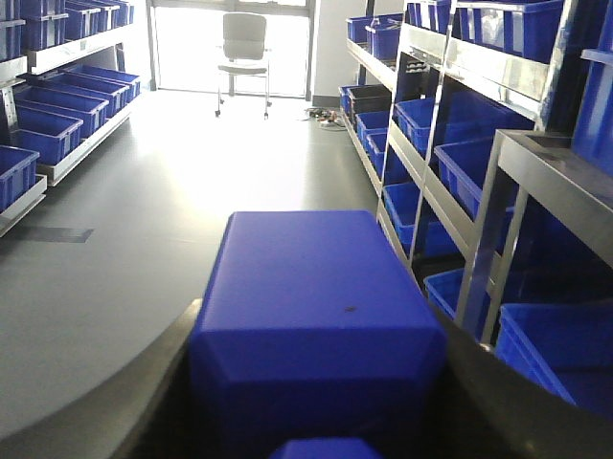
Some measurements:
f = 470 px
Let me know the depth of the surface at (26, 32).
Approximately 2121 millimetres
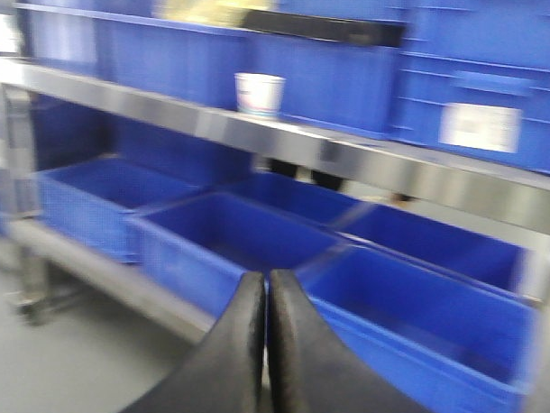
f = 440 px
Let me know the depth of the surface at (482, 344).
Approximately 1025 millimetres
